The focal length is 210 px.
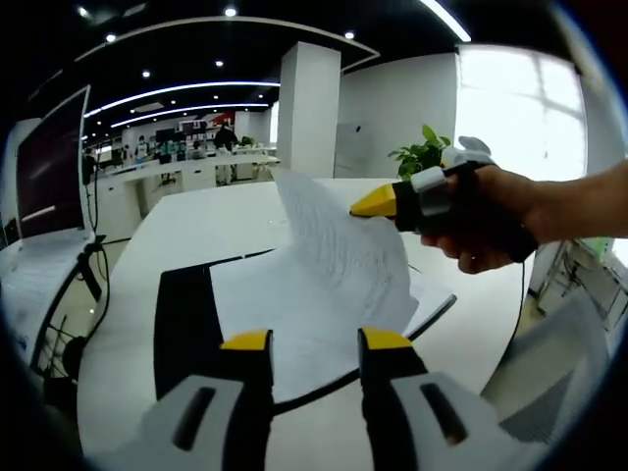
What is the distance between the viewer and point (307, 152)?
9.380 ft

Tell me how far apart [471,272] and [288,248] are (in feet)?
1.156

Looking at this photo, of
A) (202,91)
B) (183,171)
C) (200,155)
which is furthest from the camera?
(202,91)

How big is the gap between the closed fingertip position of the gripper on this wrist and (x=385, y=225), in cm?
12.3

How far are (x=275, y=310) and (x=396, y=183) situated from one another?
23.5 centimetres

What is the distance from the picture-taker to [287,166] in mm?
2890

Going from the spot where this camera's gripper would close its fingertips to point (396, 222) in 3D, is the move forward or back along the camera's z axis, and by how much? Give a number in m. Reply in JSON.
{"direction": "forward", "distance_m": 0.079}

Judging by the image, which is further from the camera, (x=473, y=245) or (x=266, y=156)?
(x=266, y=156)

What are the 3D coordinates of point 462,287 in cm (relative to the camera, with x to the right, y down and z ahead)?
(30.6, 11.0, 34.3)

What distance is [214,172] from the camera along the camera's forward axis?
6.705ft

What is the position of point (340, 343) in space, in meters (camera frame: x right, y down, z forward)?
(0.030, 0.137, 0.235)

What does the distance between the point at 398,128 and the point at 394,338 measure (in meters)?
3.182

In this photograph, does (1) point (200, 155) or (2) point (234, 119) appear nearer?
(1) point (200, 155)

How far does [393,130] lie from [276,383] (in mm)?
3241

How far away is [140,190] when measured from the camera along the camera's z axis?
2.142 m

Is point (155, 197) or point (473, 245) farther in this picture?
point (155, 197)

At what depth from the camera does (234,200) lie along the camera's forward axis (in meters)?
0.770

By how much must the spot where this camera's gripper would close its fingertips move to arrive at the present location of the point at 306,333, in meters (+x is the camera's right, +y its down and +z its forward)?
(-0.016, 0.070, 0.136)

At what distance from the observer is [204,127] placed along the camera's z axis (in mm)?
3927

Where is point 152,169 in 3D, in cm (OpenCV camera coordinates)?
(-217.4, -88.0, 199.7)

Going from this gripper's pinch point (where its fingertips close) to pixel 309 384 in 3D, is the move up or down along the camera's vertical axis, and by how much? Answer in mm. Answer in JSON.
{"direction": "down", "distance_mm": 105}

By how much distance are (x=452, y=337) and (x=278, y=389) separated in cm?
25.9

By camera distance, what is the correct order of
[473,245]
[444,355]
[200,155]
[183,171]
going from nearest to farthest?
[473,245], [444,355], [183,171], [200,155]

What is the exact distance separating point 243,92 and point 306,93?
4219 millimetres

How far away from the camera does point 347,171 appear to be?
3636mm

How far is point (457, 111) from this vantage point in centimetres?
175.3

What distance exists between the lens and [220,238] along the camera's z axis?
0.480m
